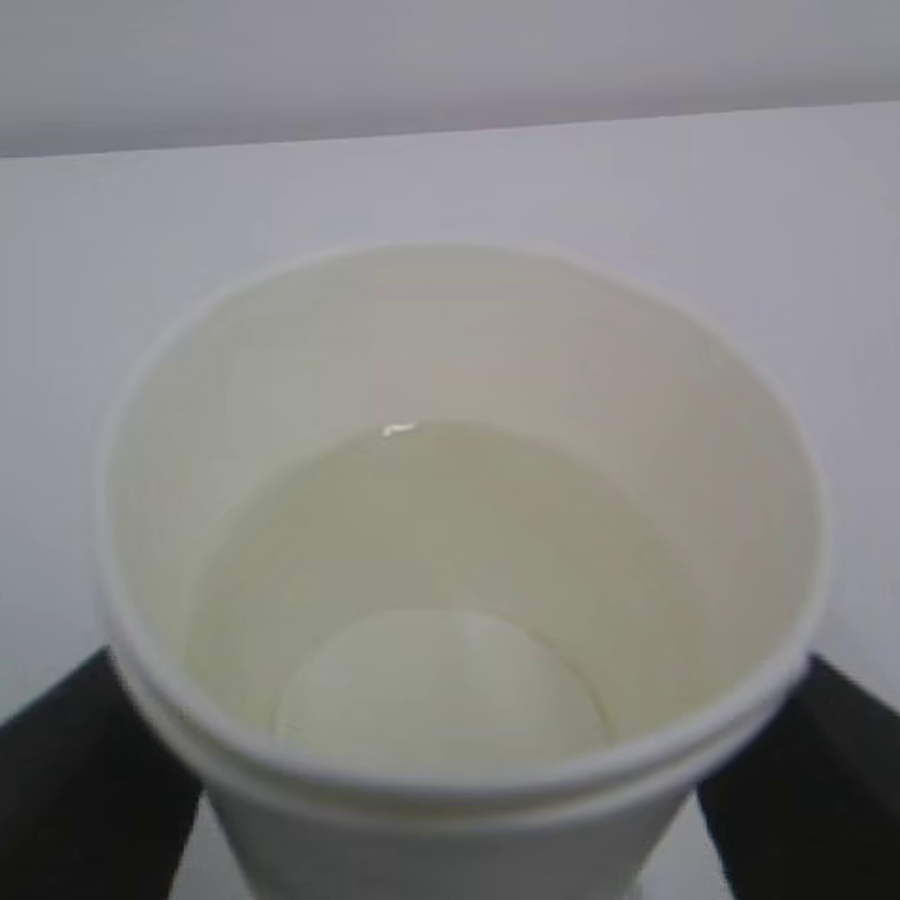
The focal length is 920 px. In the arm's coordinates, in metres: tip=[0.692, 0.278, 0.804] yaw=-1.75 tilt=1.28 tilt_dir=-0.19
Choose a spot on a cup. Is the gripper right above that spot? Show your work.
Cup: pixel (535, 345)
Where the gripper would land: (436, 809)
Offset right in the image ≈ 0.009 m
Offset up in the image ≈ 0.025 m
Image right, in the arm's axes = (cos(yaw), sin(yaw)) = (cos(-1.75), sin(-1.75)) = (-0.178, -0.984)
Image up, in the arm's axes = (-sin(yaw), cos(yaw)) = (0.984, -0.178)
Move = offset right × image right + offset up × image up = 0.009 × (-0.178, -0.984) + 0.025 × (0.984, -0.178) = (0.023, -0.013) m
New position = tip + move = (0.692, 0.278) + (0.023, -0.013) = (0.715, 0.265) m
Length of the move = √(0.023² + (-0.013)²) = 0.026 m
Lined up (within 0.02 m)? 0.026 ≥ 0.02, so no
